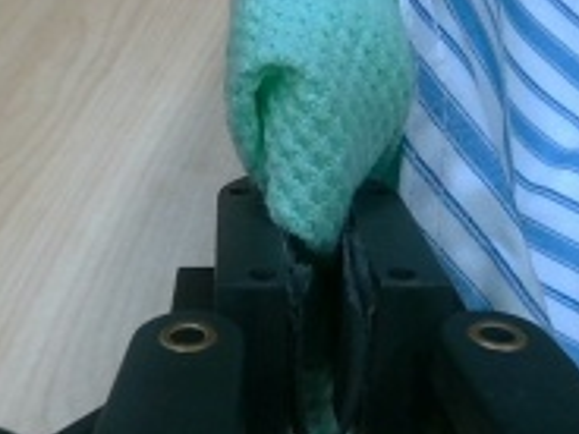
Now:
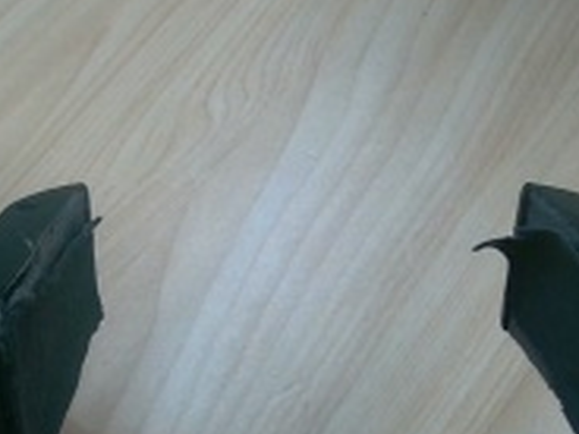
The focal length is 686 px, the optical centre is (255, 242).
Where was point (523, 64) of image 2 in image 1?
hidden
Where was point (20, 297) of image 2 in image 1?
on the gripper
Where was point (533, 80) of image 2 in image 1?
hidden
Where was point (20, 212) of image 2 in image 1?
on the gripper
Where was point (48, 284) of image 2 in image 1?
on the gripper
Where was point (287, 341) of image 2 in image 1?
out of view
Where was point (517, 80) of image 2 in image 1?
hidden
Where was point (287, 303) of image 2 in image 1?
out of view
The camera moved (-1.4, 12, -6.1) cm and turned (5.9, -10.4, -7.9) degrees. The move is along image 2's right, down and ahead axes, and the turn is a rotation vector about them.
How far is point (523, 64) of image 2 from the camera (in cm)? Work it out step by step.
Same point in image 1: hidden, so can't triangulate
Estimated depth ≈ 24.6 cm
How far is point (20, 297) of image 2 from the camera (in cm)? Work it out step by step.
Same point in image 1: it moves with the camera, so can't triangulate
Estimated depth ≈ 7.8 cm
